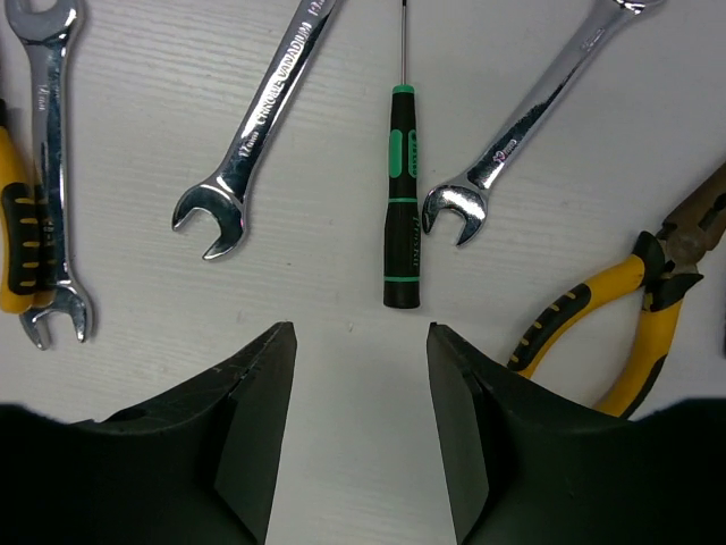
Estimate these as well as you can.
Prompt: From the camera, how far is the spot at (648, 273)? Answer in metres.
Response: 0.195 metres

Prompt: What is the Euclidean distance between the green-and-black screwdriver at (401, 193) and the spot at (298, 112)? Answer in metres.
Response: 0.059 metres

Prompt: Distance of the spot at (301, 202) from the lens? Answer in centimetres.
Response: 20.7 centimetres

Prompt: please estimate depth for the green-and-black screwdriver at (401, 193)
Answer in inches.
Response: 7.7 inches

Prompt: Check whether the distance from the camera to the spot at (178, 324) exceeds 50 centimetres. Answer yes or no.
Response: no

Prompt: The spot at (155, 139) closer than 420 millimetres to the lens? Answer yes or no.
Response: yes

